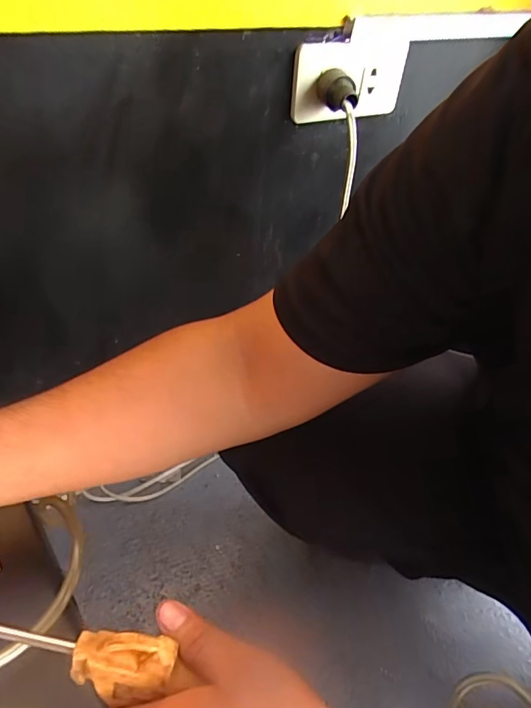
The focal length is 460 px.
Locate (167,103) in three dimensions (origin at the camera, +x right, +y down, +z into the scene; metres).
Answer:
(-0.092, -0.234, 0.420)

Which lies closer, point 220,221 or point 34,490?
point 34,490

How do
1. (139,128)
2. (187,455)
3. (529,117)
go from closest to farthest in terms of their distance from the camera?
(529,117) < (187,455) < (139,128)

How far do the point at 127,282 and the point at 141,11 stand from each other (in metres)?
0.294

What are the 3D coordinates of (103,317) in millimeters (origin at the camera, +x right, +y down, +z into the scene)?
(-205, -47, 579)

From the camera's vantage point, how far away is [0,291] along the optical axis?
505mm

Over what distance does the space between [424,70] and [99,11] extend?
312mm

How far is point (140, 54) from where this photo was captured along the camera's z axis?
381mm

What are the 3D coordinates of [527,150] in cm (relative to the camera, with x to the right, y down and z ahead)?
(11.3, -8.8, 19.7)

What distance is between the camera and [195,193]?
0.497m

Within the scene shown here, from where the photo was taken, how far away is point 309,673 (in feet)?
1.973

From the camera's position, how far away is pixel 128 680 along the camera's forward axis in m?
0.248

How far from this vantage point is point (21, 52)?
346 mm

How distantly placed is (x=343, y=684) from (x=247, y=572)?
0.176m

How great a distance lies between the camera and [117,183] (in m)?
0.462

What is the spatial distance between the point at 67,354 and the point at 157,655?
433mm

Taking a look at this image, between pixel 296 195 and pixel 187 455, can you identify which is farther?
pixel 296 195

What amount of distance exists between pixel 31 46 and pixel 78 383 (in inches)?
10.43

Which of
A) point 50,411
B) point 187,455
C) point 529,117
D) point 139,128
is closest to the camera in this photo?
point 529,117

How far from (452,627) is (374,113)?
2.120 ft

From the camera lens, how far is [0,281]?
497mm

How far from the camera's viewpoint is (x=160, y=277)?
568 millimetres

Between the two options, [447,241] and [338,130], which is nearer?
[447,241]
